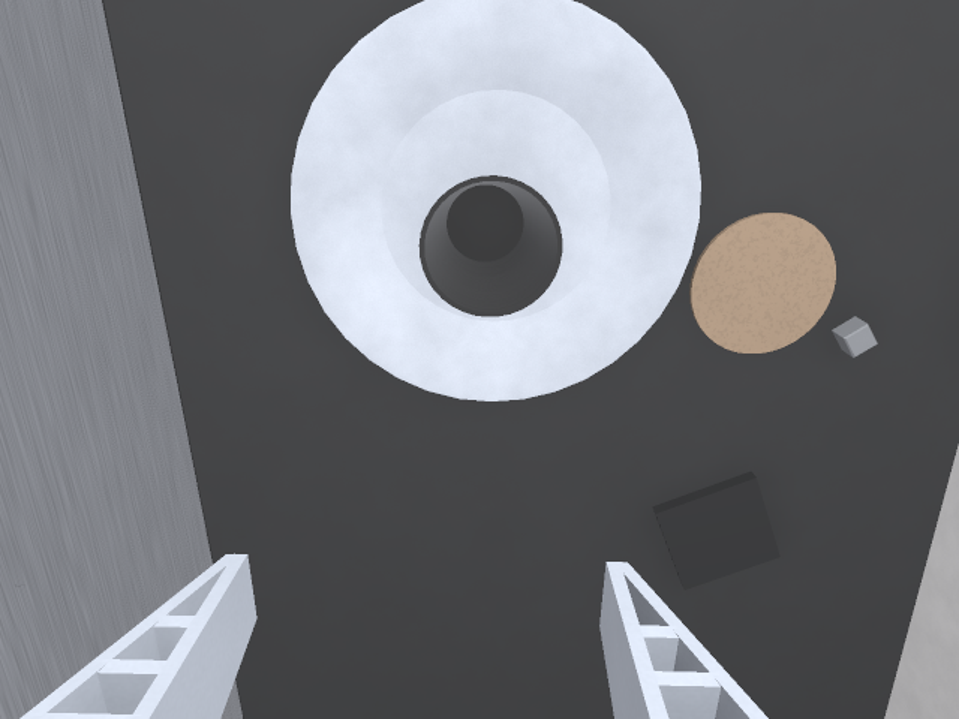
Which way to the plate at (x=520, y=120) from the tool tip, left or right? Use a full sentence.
Compared with the jaws, the plate is off to the right.
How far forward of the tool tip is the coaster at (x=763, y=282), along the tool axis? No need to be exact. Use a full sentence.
In the pointing direction, the distance still to close between the jaws and the coaster is 38 cm.
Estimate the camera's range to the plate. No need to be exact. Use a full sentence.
The plate has a depth from the camera of 45 cm.
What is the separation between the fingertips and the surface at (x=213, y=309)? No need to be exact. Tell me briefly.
The surface at (x=213, y=309) lies roughly 41 cm from the fingertips.
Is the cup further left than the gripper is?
no
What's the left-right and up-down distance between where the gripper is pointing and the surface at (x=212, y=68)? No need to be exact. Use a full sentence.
Getting the TCP in line with the surface at (x=212, y=68) takes 16 cm to the left and 8 cm up.
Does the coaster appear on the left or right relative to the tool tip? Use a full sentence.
To line up with the coaster, the gripper must shift right.
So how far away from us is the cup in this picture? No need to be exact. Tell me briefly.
The depth of the cup is 47 cm.
